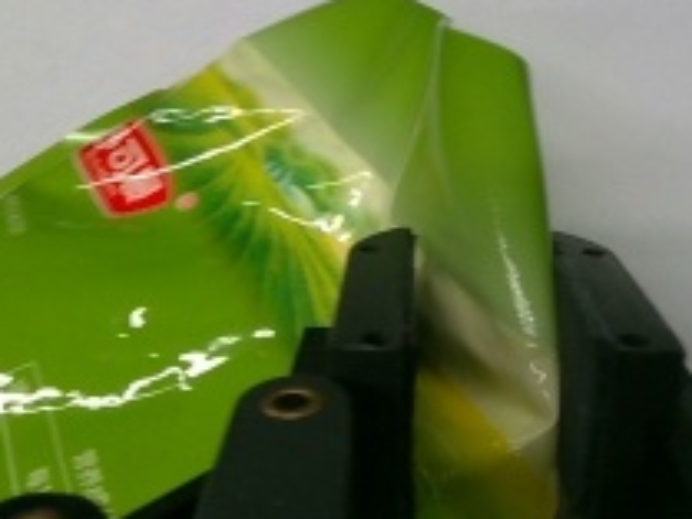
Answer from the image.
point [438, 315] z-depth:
0.095 meters
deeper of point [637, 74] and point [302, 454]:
point [637, 74]
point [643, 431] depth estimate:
0.072 meters
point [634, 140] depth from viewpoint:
0.140 meters
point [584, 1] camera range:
0.166 meters
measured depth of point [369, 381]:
0.076 meters
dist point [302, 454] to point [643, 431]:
0.036 meters
